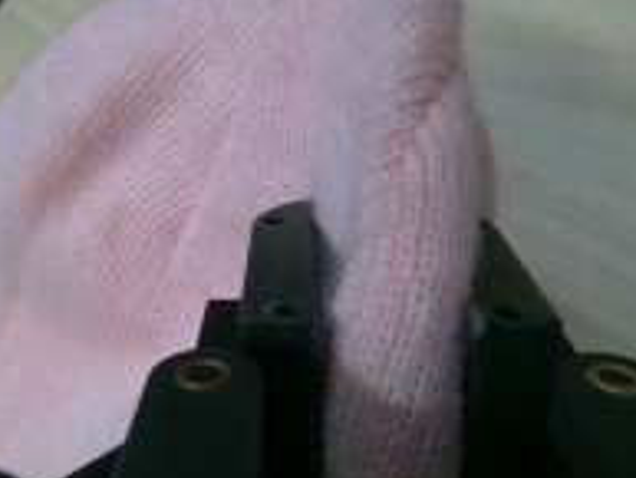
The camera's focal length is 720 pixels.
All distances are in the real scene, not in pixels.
From pixel (588, 159) to pixel (472, 11) it is 4.9 cm.
Pixel (502, 113) sits 16.1 cm from the camera.
Pixel (472, 11) lies at roughly 17.4 cm from the camera.
The camera depth at pixel (512, 34) is 16.7 cm.
Pixel (528, 397) lies at a distance from pixel (512, 34) of about 11.4 cm.
